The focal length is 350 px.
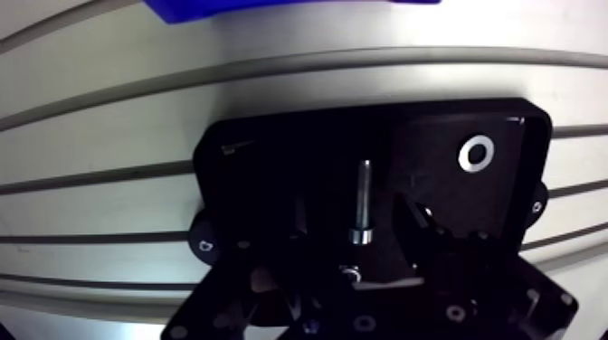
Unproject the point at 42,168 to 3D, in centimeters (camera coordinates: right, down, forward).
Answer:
(-16.9, -0.3, 19.2)

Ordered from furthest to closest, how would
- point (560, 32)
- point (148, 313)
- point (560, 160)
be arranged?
point (148, 313) > point (560, 160) > point (560, 32)

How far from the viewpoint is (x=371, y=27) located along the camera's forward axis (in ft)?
0.500

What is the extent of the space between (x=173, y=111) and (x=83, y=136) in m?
0.064

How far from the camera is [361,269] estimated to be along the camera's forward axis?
0.722 ft

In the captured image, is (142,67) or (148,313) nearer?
(142,67)

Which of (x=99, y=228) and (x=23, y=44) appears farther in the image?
(x=99, y=228)

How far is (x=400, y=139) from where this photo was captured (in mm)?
177

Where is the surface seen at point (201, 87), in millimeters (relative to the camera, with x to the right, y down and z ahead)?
(-45, -44, 169)

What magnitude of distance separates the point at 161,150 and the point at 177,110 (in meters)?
0.027

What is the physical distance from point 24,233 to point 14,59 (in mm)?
148

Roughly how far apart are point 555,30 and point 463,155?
9.8cm

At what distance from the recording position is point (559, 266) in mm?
233

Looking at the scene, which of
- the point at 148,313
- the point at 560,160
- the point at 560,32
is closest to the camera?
the point at 560,32

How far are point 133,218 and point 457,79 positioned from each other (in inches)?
8.40

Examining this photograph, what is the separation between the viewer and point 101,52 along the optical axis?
0.157m

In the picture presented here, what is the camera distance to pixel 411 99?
171mm

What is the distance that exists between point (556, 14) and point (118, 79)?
248 mm

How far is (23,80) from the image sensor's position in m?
0.162

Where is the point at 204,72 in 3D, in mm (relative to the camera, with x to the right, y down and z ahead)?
(-45, -52, 169)

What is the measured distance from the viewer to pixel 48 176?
0.195 metres

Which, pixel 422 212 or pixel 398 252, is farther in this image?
pixel 398 252

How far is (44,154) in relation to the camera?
187mm
